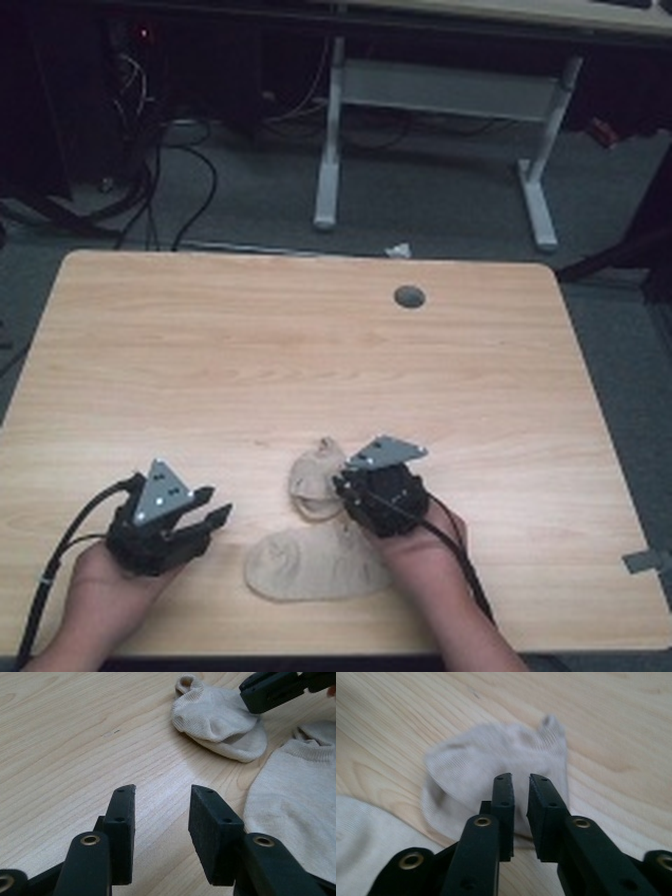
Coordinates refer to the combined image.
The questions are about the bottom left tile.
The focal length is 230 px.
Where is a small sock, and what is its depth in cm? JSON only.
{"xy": [218, 716], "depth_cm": 18.2}
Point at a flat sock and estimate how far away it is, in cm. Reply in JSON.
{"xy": [308, 818], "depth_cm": 15.3}
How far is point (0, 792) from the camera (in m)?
0.167
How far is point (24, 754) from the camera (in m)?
0.189
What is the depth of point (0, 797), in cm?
16.5
